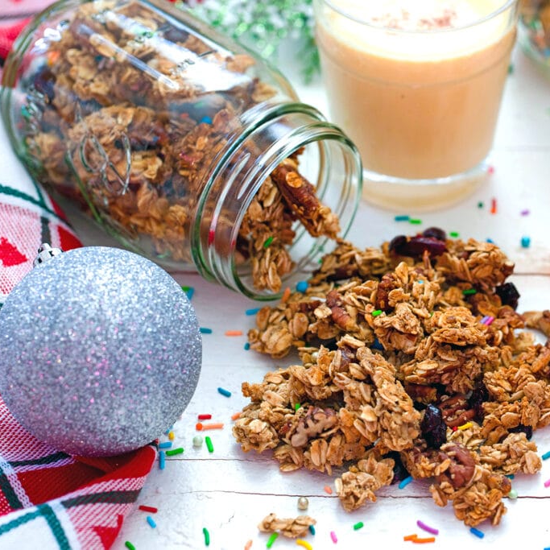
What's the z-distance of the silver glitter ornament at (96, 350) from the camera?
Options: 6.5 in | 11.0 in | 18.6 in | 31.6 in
18.6 in
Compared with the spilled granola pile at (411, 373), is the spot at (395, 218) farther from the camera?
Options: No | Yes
Yes
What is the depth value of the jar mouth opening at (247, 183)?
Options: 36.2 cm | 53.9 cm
53.9 cm
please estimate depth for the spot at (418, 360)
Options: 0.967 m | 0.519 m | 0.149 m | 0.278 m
0.519 m
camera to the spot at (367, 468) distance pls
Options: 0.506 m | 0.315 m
0.506 m
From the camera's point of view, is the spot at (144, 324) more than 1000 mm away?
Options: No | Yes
No
